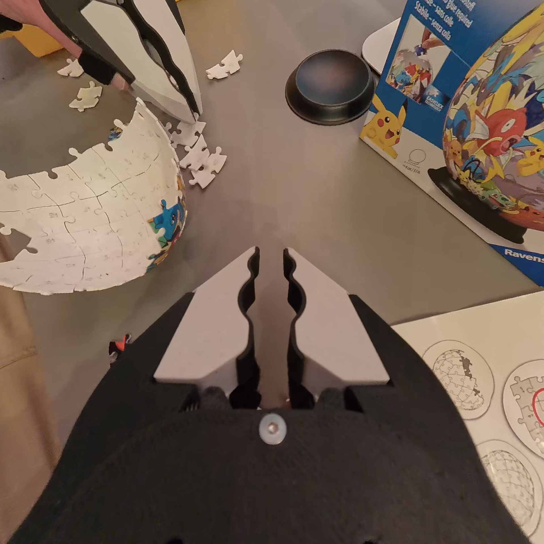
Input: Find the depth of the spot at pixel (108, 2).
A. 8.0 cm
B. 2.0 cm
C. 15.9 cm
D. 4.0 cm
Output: C. 15.9 cm
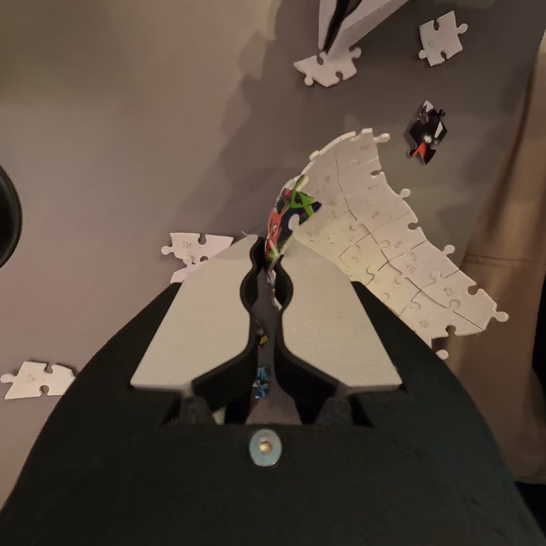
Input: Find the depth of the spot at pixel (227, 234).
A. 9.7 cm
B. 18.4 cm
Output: B. 18.4 cm
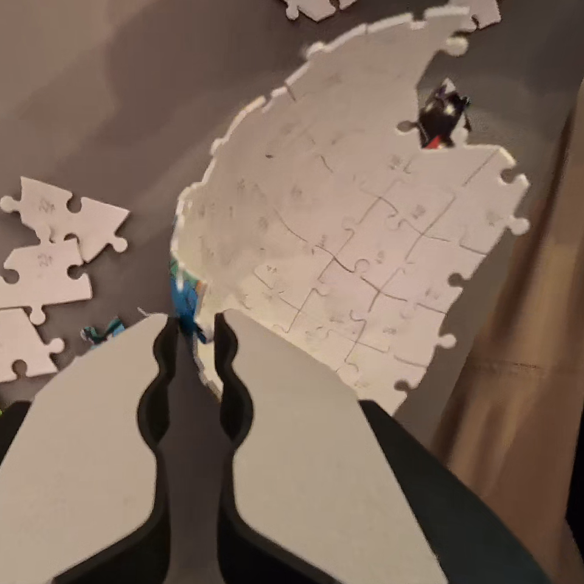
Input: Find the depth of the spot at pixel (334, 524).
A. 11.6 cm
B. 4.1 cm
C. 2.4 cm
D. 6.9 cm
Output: D. 6.9 cm
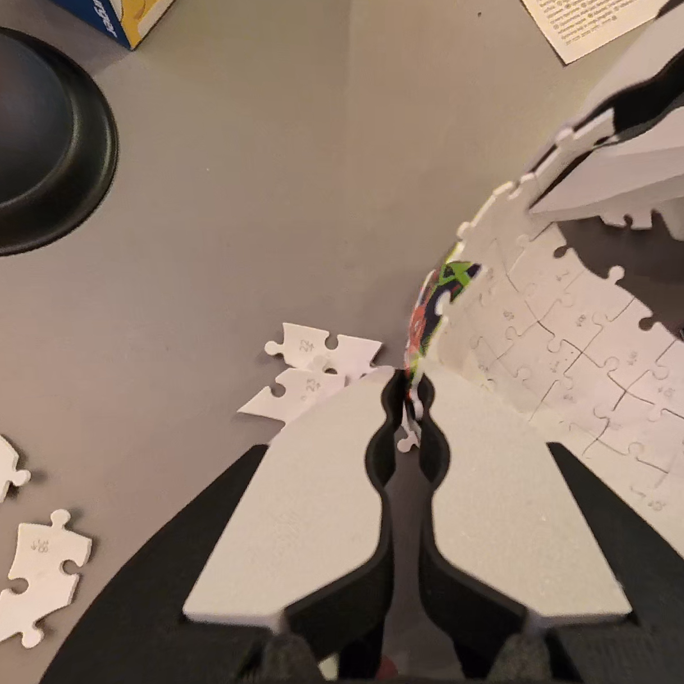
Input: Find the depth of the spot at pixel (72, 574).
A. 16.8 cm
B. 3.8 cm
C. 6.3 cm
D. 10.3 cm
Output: A. 16.8 cm
